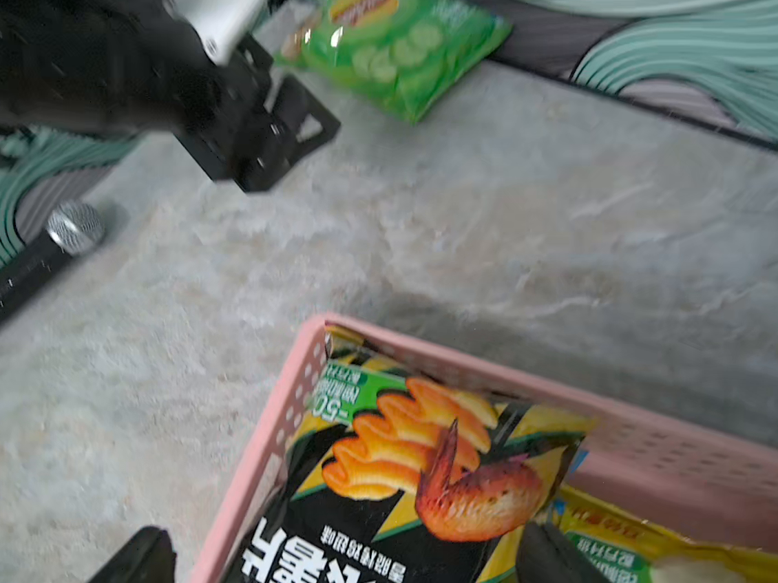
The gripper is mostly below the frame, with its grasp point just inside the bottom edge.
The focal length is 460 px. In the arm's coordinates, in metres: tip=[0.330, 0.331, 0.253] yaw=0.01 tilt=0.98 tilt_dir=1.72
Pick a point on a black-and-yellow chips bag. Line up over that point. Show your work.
Black-and-yellow chips bag: pixel (381, 566)
Going straight down, the gripper lands at: (399, 557)
Error right in the image ≈ -0.009 m
Error up in the image ≈ -0.003 m
Image right, in the arm's axes = (cos(yaw), sin(yaw)) = (cos(0.01), sin(0.01)) = (1.000, 0.010)
Image up, in the arm's axes = (-sin(yaw), cos(yaw)) = (-0.010, 1.000)
Move = error right * image right + error up * image up = -0.009 * (1.000, 0.010) + (-0.003) * (-0.010, 1.000) = (-0.009, -0.003) m
Target = tip + move = (0.330, 0.331) + (-0.009, -0.003) = (0.321, 0.328) m
Length of the move = sqrt((-0.009)^2 + (-0.003)^2) = 0.009 m
Already lined up (within 0.02 m)? 0.009 < 0.02, so yes
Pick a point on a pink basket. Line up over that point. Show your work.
Pink basket: pixel (739, 458)
Going straight down, the gripper lands at: (399, 557)
Error right in the image ≈ 0.177 m
Error up in the image ≈ 0.045 m
Image right, in the arm's axes = (cos(yaw), sin(yaw)) = (cos(0.01), sin(0.01)) = (1.000, 0.010)
Image up, in the arm's axes = (-sin(yaw), cos(yaw)) = (-0.010, 1.000)
Move = error right * image right + error up * image up = 0.177 * (1.000, 0.010) + 0.045 * (-0.010, 1.000) = (0.177, 0.047) m
Target = tip + move = (0.330, 0.331) + (0.177, 0.047) = (0.507, 0.378) m
Length of the move = sqrt(0.177^2 + 0.047^2) = 0.183 m
Already lined up (within 0.02 m)? 0.183 >= 0.02, so no
